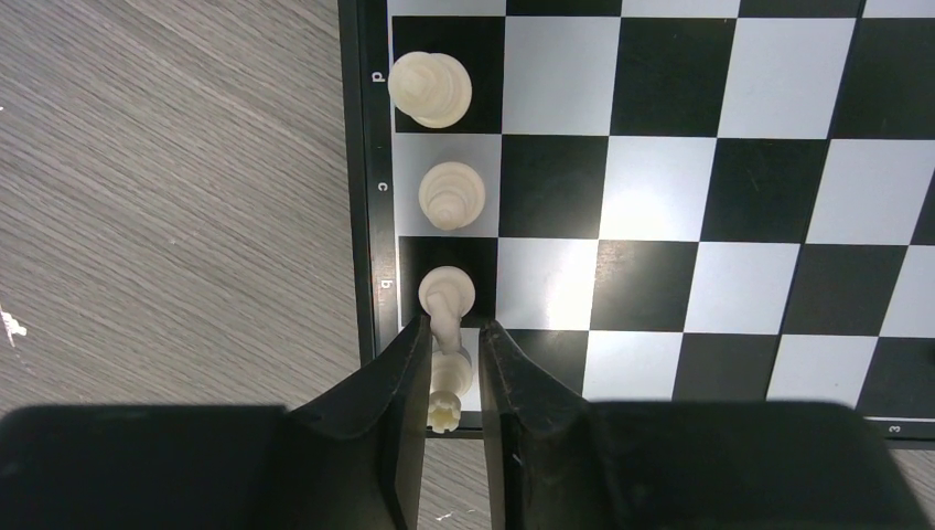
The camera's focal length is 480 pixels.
[request] Verify: width of the white pawn at (452, 195) > 0.88 cm? Format: JSON
[reply] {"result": true}
[request] How far are the board at (692, 137) and the white pawn at (452, 195) from each other, in centimeters? Round it. Format: JSON
[reply] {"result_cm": 7}
[request] How far away does the white pawn at (452, 195) sit from the point where this was shot, in centimeters? Round it. Format: JSON
[reply] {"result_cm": 14}
[request] Depth reading at the board at (692, 137), in centimeters? Round it. Format: JSON
[reply] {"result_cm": 14}
